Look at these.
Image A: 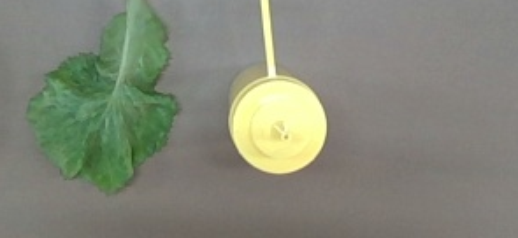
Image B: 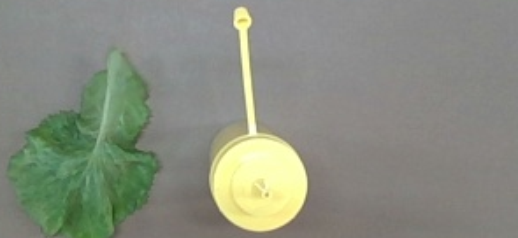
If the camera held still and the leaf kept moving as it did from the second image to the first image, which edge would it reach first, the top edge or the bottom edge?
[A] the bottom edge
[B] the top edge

B

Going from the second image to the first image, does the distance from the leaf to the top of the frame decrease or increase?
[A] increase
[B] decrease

B

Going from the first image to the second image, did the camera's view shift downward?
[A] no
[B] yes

A

